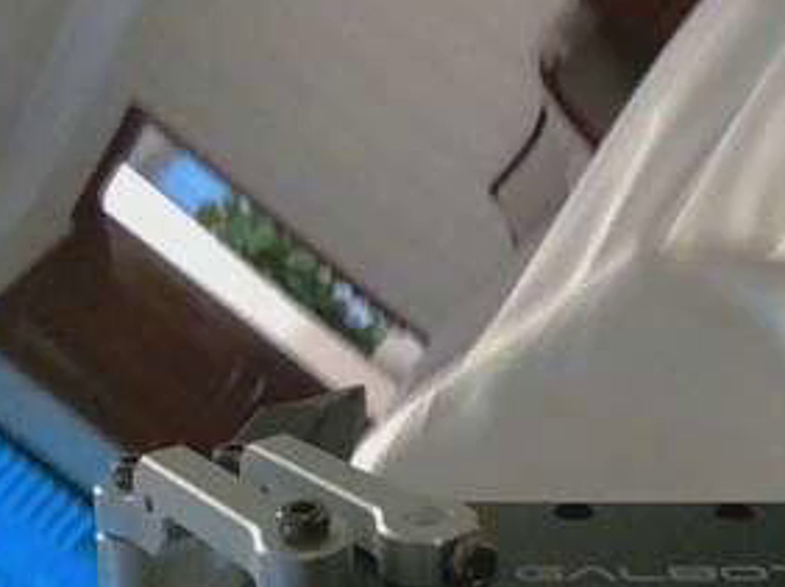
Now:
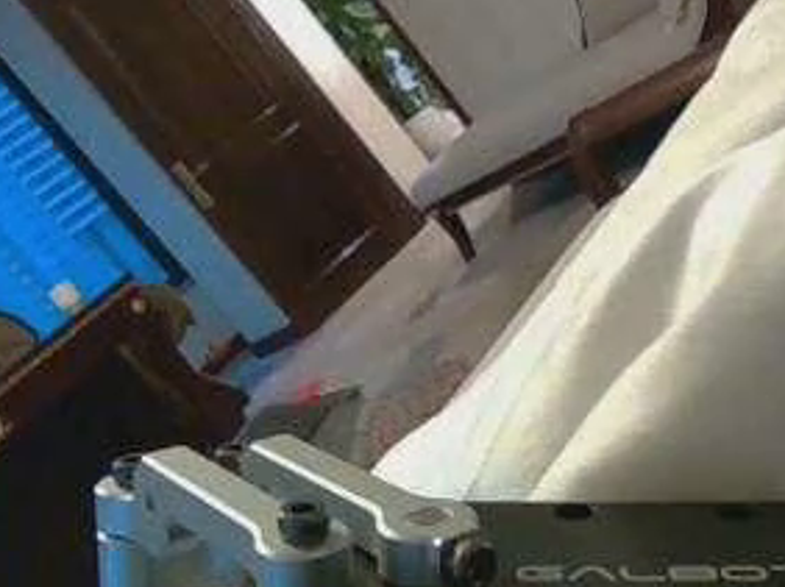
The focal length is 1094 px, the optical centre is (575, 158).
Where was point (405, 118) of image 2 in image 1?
[367, 353]
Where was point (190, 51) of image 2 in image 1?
[145, 339]
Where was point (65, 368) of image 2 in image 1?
out of view
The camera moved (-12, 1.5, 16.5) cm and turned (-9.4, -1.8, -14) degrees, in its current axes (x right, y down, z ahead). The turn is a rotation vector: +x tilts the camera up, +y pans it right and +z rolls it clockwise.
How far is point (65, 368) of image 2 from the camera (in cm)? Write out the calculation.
Same point in image 1: out of view, so can't triangulate
Estimated depth ≈ 308.7 cm
